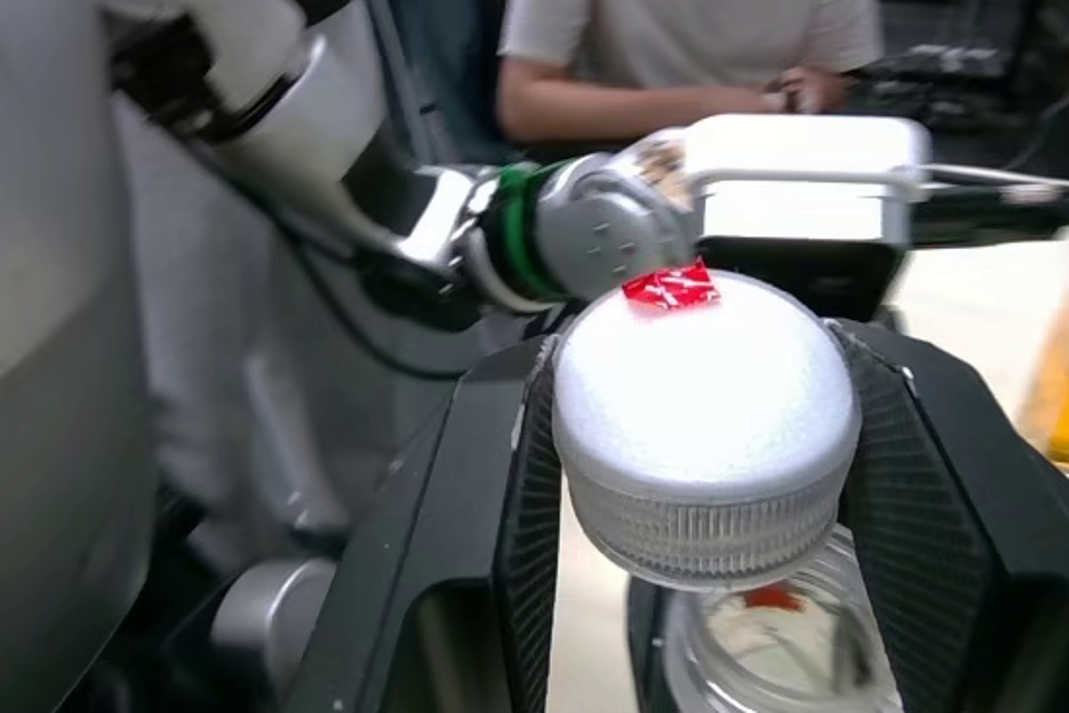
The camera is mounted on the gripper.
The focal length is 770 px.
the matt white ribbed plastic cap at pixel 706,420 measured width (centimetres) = 3.2
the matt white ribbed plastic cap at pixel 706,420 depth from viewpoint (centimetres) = 7.8
